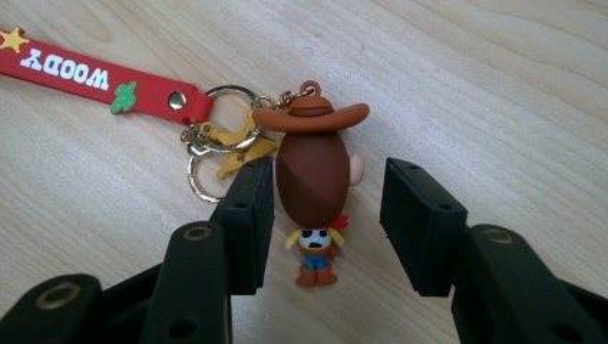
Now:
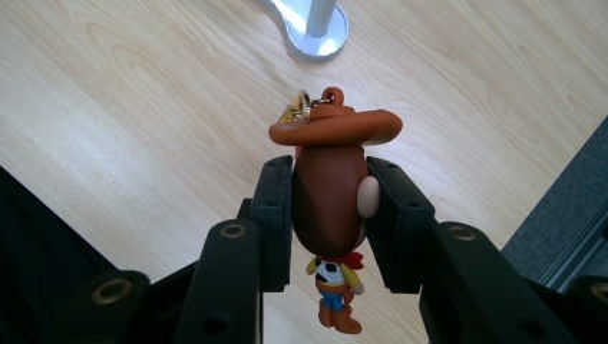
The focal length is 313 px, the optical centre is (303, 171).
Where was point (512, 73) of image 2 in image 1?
out of view
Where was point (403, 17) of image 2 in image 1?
out of view
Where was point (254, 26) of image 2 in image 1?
out of view
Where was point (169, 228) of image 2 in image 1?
[34, 225]
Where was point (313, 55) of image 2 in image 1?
out of view
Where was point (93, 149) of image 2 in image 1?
out of view
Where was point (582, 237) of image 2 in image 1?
out of view
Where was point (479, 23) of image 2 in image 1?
out of view
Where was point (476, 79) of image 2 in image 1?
out of view
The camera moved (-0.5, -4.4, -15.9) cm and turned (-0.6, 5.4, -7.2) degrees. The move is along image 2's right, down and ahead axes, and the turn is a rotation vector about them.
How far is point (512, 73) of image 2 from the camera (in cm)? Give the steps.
Same point in image 1: out of view, so can't triangulate
Estimated depth ≈ 32.0 cm
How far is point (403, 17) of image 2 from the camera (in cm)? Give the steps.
Same point in image 1: out of view, so can't triangulate
Estimated depth ≈ 31.0 cm
